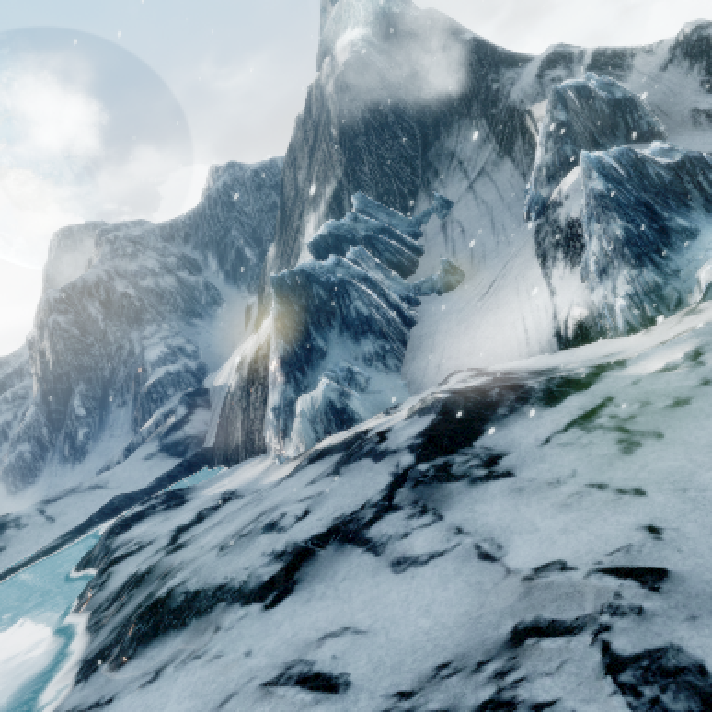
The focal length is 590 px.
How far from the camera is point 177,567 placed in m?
13.7

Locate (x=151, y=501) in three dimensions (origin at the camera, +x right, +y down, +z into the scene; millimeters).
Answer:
(-8516, 6013, 24722)

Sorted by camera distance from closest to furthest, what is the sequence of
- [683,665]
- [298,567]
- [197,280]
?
[683,665]
[298,567]
[197,280]

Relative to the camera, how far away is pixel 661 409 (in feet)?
33.5

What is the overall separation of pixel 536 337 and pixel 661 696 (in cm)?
1716

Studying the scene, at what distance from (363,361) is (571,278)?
8.76 metres

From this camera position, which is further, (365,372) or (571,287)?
(365,372)

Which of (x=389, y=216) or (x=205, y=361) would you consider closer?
(x=389, y=216)

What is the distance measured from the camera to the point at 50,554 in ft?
95.6

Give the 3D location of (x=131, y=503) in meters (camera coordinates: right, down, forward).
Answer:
(-12.47, 8.11, 32.95)

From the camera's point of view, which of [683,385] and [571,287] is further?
[571,287]

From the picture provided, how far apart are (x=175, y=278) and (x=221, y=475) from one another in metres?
49.5

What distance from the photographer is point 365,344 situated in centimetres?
2526

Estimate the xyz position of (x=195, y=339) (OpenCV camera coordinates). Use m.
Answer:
(-17.38, -1.90, 63.84)

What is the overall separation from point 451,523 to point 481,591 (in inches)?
87.0

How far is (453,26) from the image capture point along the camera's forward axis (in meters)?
44.1

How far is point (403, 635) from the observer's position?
6.88 m

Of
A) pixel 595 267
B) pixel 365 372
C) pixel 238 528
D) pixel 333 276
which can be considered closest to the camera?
pixel 238 528

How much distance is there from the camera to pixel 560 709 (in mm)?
4258

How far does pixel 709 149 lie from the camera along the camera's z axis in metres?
24.3

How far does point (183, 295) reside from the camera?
6891 centimetres

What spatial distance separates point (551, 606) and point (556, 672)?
122 centimetres

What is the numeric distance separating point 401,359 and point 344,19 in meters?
41.6
